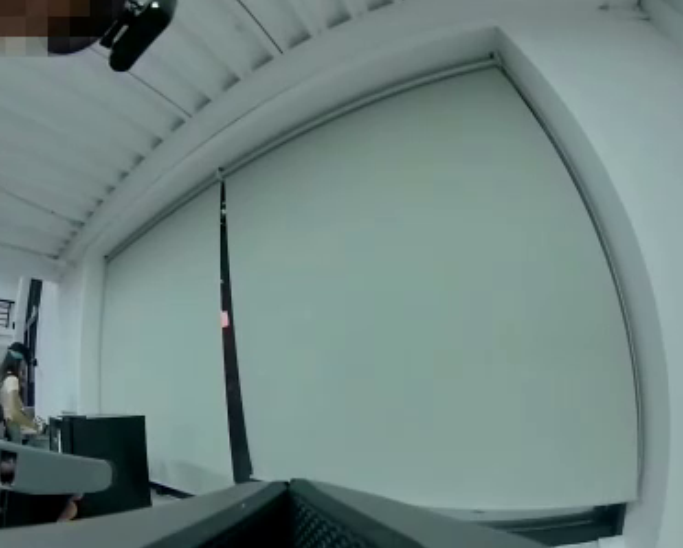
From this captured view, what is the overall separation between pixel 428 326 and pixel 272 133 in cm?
136.4

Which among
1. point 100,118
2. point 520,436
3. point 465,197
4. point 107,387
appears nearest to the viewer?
point 520,436

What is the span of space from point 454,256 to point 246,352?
1.037 metres

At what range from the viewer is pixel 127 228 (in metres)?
2.021

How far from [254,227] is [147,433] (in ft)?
5.191

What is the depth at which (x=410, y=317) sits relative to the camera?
3.393 feet

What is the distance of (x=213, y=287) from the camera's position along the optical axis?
1.486 metres

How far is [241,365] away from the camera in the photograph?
4.228 ft

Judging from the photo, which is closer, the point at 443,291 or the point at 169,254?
the point at 443,291

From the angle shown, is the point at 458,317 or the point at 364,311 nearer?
the point at 458,317

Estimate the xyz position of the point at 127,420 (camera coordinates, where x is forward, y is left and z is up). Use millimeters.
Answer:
(881, 951, -614)

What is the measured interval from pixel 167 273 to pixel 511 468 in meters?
2.153

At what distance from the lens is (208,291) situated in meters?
1.497

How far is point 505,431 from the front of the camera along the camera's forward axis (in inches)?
30.58

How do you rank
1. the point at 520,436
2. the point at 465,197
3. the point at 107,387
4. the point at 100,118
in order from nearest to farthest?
1. the point at 520,436
2. the point at 465,197
3. the point at 100,118
4. the point at 107,387

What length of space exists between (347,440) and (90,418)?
3.614 feet

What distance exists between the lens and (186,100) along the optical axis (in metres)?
1.506

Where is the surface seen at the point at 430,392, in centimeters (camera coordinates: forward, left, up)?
(92.1, -33.1, -40.7)

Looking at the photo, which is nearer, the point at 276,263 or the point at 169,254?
the point at 276,263

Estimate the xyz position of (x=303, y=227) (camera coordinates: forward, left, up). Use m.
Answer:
(1.354, 0.177, 0.229)

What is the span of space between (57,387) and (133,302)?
66.26 inches

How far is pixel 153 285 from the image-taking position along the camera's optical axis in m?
1.754

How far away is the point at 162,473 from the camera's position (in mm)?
1249
